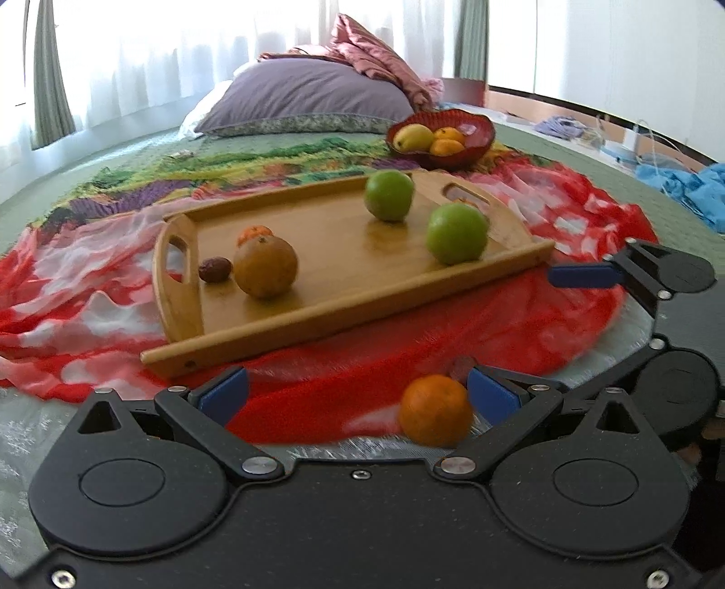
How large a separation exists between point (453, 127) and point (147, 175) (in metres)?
0.67

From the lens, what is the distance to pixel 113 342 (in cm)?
20.7

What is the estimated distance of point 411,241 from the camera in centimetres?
33.3

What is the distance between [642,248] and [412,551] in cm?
23.2

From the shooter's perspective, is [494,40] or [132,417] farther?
[494,40]

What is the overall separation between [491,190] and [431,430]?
37.8 cm

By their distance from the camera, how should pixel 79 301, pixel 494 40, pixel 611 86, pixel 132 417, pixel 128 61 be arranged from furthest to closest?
pixel 494 40 → pixel 128 61 → pixel 611 86 → pixel 79 301 → pixel 132 417

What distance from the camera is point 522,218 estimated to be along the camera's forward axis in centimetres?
37.9

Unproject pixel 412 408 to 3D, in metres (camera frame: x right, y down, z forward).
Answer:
(0.026, 0.061, 0.158)

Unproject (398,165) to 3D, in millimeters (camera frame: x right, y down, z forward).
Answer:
(64, -202, 545)

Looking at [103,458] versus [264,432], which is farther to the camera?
[264,432]

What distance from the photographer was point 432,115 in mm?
655

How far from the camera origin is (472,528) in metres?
0.04

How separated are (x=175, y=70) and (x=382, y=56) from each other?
0.98 metres

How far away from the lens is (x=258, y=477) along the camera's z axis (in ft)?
0.18

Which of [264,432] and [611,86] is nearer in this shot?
[264,432]

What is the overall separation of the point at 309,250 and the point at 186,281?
0.390ft

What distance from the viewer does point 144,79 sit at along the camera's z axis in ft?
3.67

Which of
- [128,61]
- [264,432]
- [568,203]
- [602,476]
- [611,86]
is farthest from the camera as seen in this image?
[128,61]

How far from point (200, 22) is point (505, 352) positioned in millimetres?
1717

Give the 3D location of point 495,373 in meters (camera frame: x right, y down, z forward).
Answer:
(0.051, 0.033, 0.118)

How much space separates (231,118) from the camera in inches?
33.99

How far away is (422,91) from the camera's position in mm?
945
